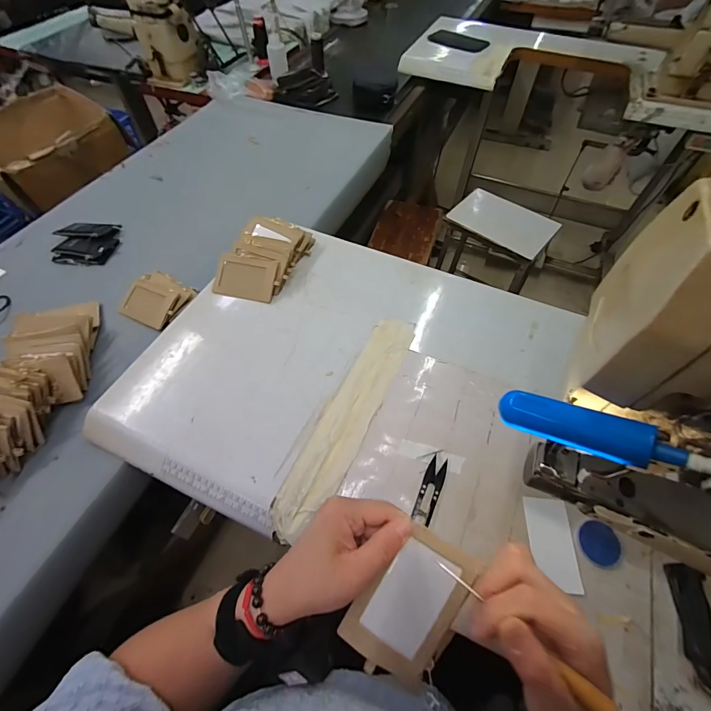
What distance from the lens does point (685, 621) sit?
377 mm

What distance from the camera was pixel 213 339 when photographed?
567mm

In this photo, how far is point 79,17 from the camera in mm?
1436

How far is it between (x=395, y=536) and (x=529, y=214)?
1.11m

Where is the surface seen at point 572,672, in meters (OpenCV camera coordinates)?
(0.129, 0.189, 0.212)

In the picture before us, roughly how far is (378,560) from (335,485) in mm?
206

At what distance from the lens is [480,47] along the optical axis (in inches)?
47.94

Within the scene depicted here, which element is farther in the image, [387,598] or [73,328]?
[73,328]

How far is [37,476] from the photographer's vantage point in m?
0.49

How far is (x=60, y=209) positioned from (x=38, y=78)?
1.17 meters

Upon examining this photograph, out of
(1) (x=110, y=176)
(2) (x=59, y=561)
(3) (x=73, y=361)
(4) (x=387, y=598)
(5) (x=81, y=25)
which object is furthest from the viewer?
(5) (x=81, y=25)

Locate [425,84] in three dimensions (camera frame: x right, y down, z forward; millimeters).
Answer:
(240, -924, 1213)

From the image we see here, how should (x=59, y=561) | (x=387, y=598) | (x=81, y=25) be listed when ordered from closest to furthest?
(x=387, y=598) < (x=59, y=561) < (x=81, y=25)

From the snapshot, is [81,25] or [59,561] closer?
[59,561]

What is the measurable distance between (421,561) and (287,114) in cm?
121.1

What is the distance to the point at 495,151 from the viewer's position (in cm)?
211.9

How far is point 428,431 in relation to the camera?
499mm

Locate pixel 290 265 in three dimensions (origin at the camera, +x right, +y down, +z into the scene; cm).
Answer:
(-11.8, -16.2, 64.1)

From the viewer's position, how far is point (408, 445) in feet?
1.60

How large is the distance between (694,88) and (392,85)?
2.668 feet

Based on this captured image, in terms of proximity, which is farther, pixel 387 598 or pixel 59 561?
pixel 59 561

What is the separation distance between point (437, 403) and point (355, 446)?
0.447 feet

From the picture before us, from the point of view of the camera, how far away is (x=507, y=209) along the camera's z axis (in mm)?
1131
